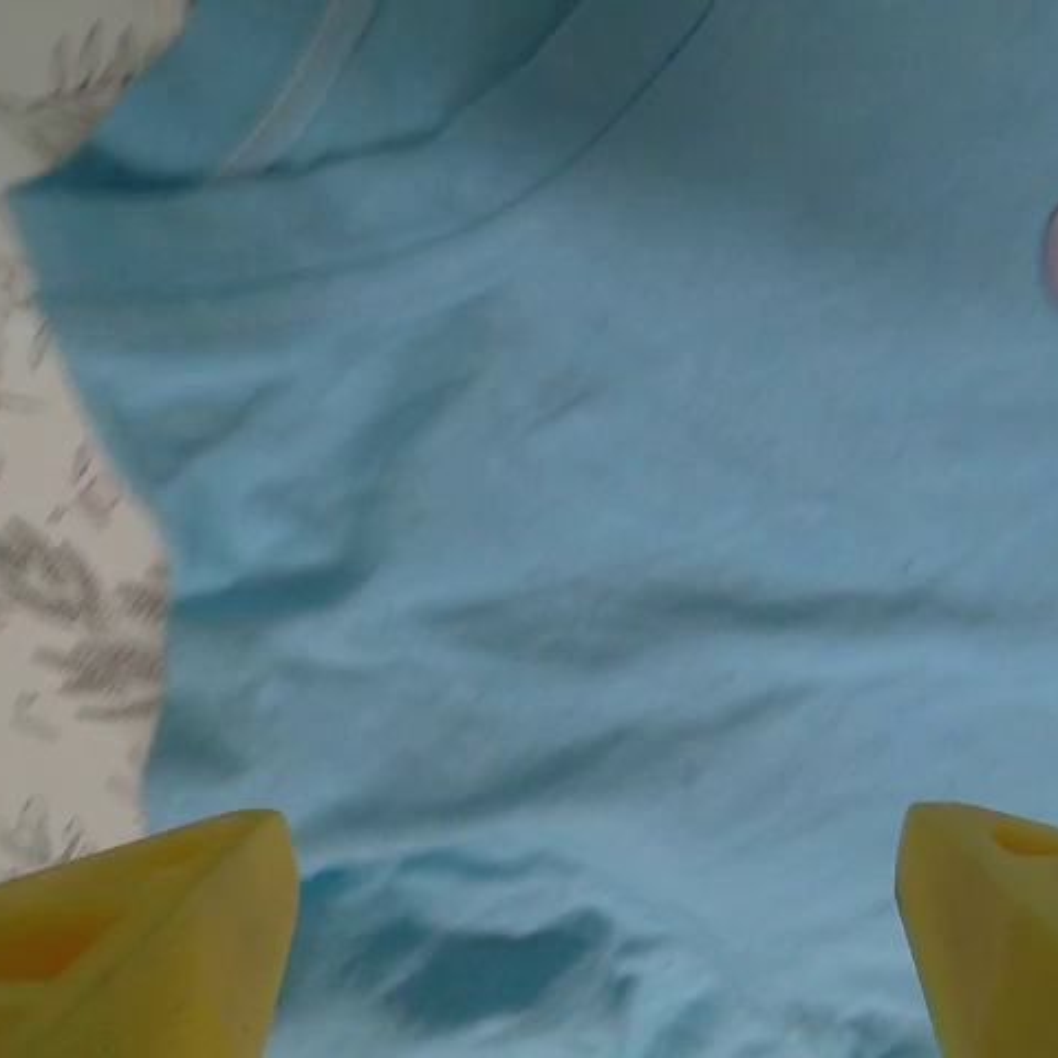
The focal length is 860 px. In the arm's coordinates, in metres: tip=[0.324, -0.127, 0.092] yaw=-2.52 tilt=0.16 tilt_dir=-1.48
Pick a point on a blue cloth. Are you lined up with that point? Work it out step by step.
Blue cloth: pixel (640, 457)
Going straight down, the gripper lands at: (559, 585)
Gap right in the picture ~ 0.016 m
Gap up in the picture ~ 0.026 m
Picture right, in the arm's axes = (cos(yaw), sin(yaw)) = (cos(-2.52), sin(-2.52)) = (-0.813, -0.582)
Picture up, in the arm's axes = (-sin(yaw), cos(yaw)) = (0.582, -0.813)
Move = gap right * picture right + gap up * picture up = 0.016 * (-0.813, -0.582) + 0.026 * (0.582, -0.813) = (0.002, -0.030) m
Goal = tip + move = (0.324, -0.127) + (0.002, -0.030) = (0.326, -0.157) m
Length of the move = sqrt(0.002**2 + (-0.030)**2) = 0.030 m
Lined up (within 0.02 m)? 0.030 >= 0.02, so no
